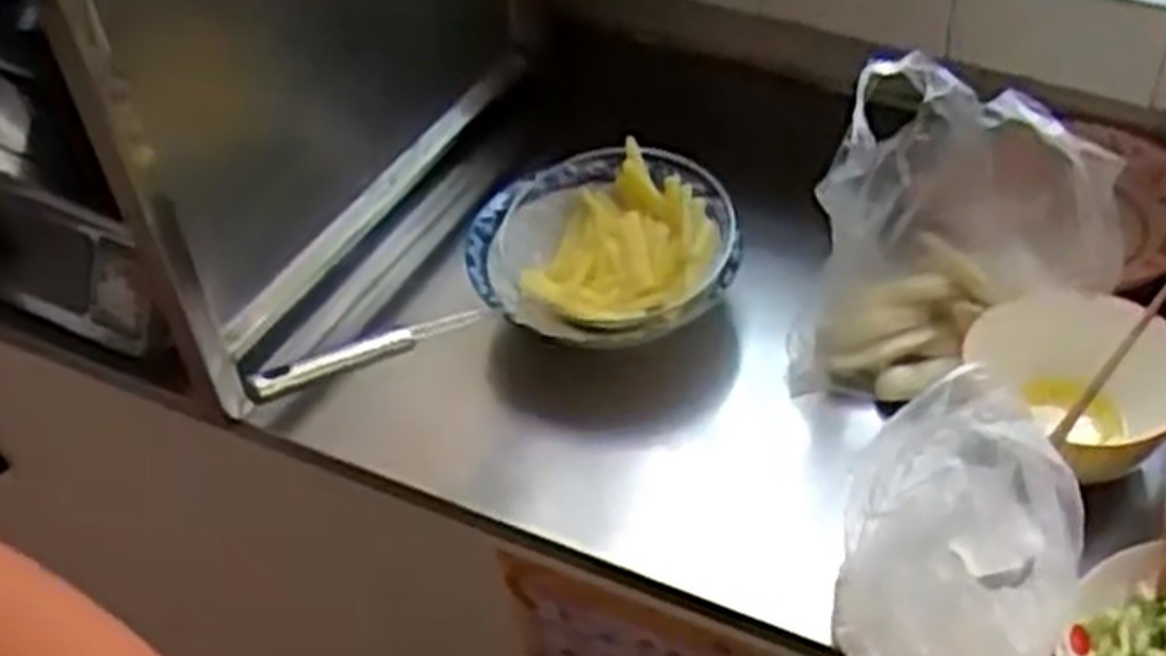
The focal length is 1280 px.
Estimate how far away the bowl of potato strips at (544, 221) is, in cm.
96.6
